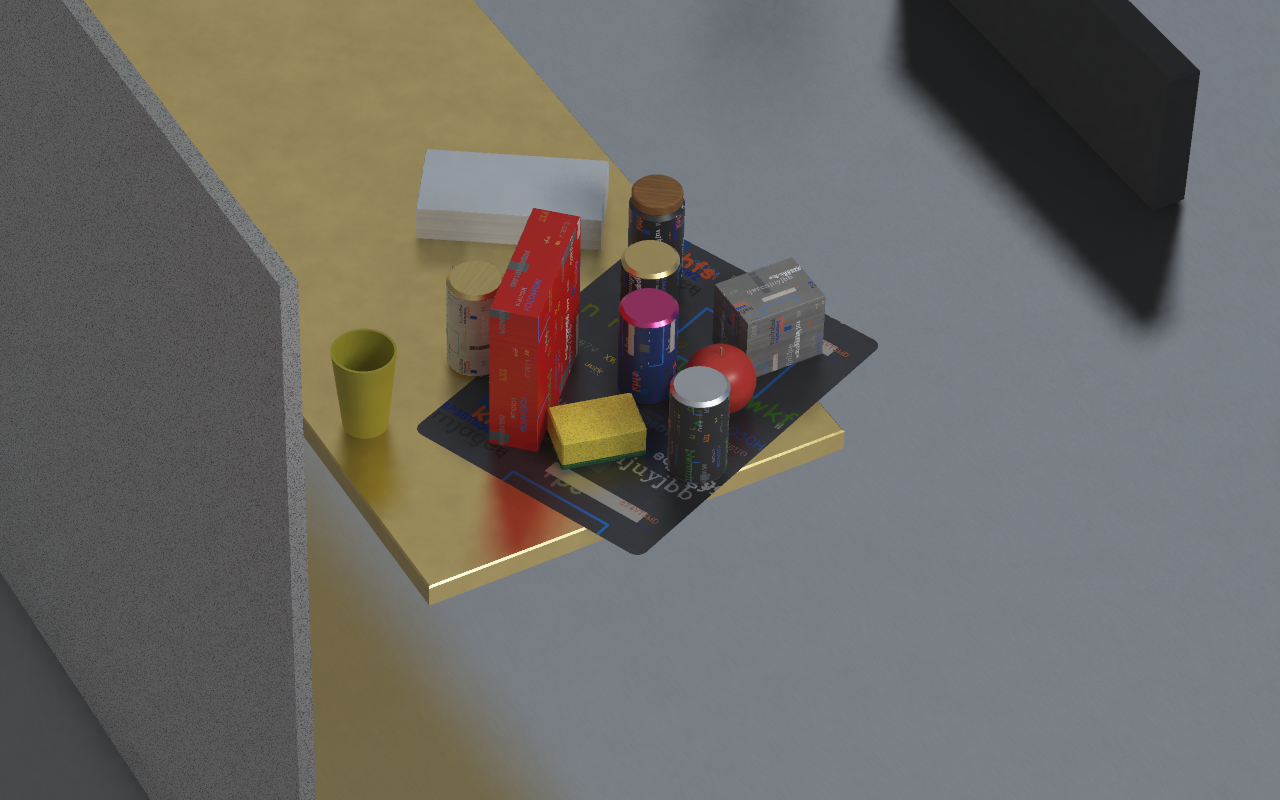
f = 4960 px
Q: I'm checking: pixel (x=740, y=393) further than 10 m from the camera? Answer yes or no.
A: No.
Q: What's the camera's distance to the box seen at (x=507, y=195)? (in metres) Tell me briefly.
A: I'd say 5.72 m.
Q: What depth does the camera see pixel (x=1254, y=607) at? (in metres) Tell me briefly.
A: About 6.23 m from the camera.
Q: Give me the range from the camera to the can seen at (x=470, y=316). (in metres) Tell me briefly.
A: Looks like 5.49 m.
